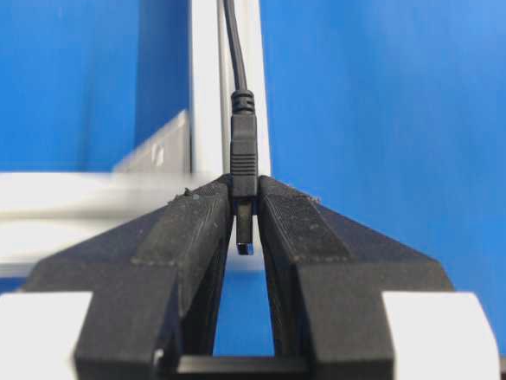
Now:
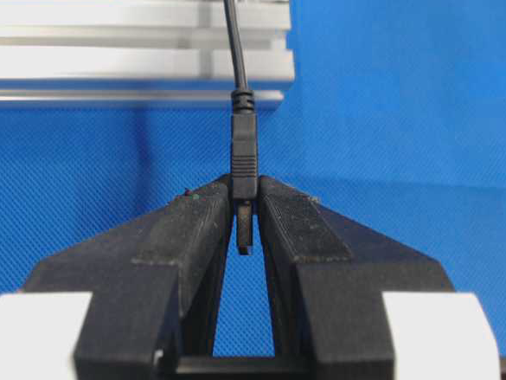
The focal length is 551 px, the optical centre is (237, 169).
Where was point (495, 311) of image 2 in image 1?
out of view
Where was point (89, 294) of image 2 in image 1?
on the gripper
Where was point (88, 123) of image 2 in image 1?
hidden
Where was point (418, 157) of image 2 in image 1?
hidden
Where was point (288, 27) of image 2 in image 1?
hidden
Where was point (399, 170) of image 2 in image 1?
hidden
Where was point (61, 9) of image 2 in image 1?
[57, 194]
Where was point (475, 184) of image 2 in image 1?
hidden
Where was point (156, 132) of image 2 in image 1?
hidden
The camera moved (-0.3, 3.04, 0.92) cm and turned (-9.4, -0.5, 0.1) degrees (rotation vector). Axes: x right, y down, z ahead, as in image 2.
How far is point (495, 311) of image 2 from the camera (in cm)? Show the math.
Same point in image 1: out of view, so can't triangulate
Estimated depth ≈ 20.3 cm
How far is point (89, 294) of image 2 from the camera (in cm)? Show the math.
Same point in image 1: it moves with the camera, so can't triangulate
Estimated depth ≈ 7.0 cm
